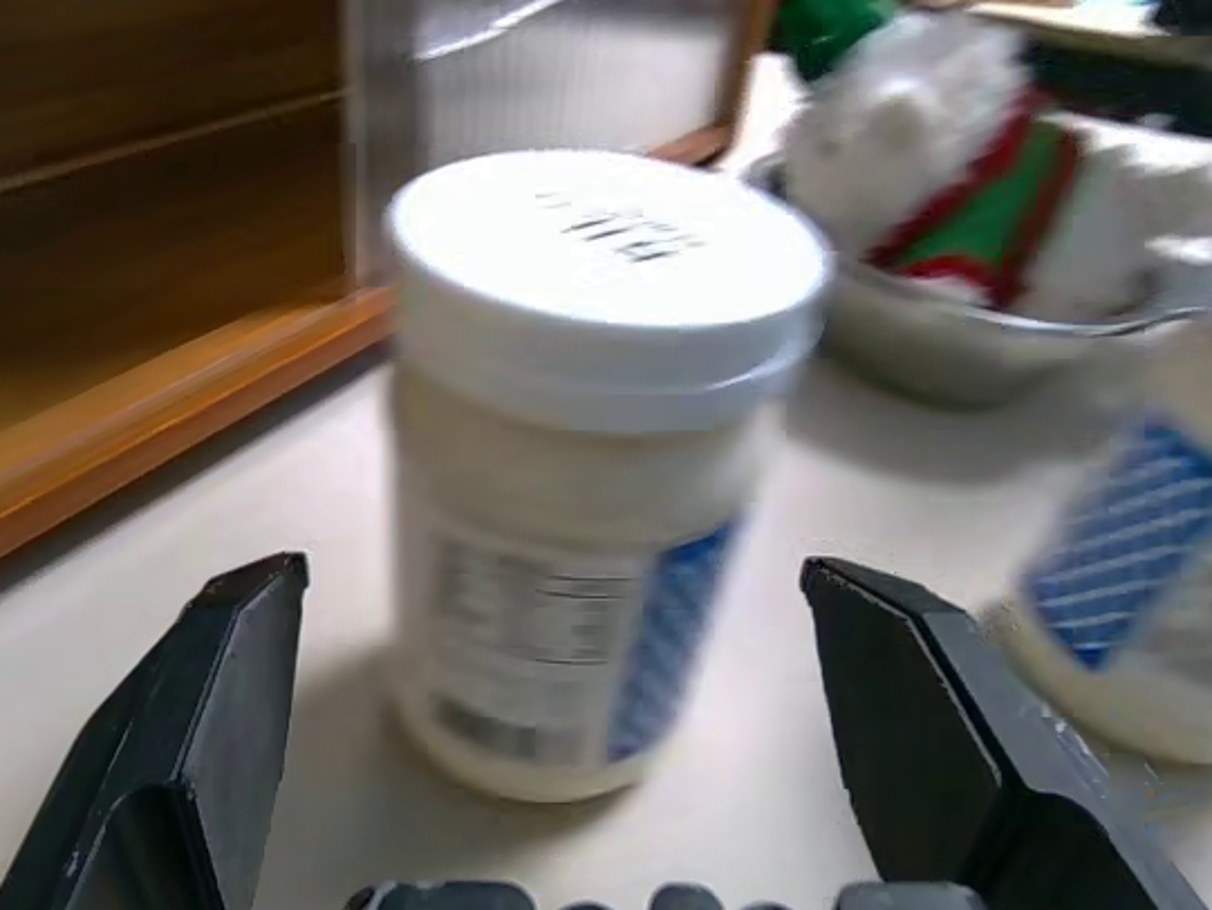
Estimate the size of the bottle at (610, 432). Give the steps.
Physical span: about 10.8 cm
Edges: (606, 150), (616, 787)
Span in pixels = sqrt((616 - 606)^2 + (787 - 150)^2) = 637 px
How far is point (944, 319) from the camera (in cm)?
25.2
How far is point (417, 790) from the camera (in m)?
0.16
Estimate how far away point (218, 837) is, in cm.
7.3
